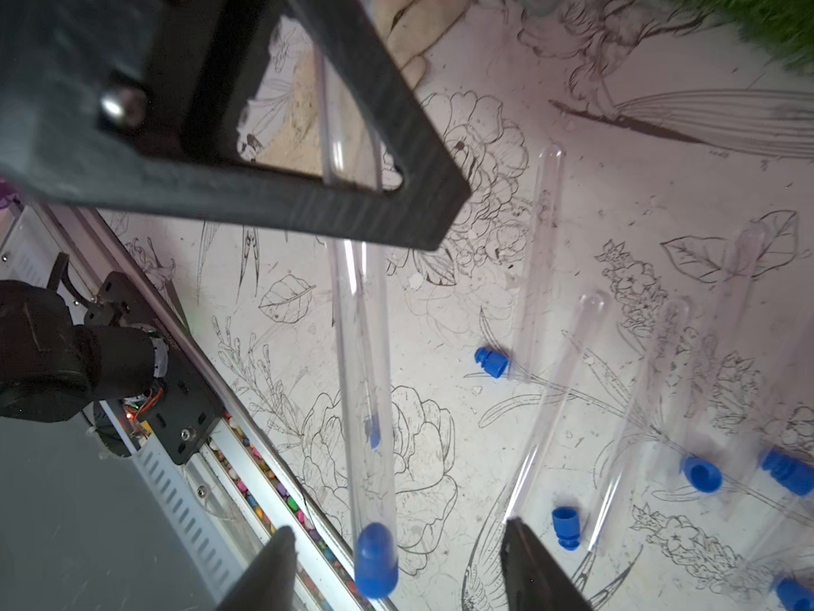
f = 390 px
Q: What 3D move, in the hand's own frame, puts the fingertips on the bright blue stopper @ column 799, row 600? Round it.
A: Right 0.20 meters / down 0.11 meters / forward 0.06 meters.
Q: How far must the end effector travel sideways and vertically to aim directly at the dirty white glove @ column 416, row 15? Round it.
A: Right 0.01 meters / up 0.16 meters.
Q: In this picture, how far from the camera is the dirty white glove @ column 416, row 15? Round it.
A: 0.30 meters.
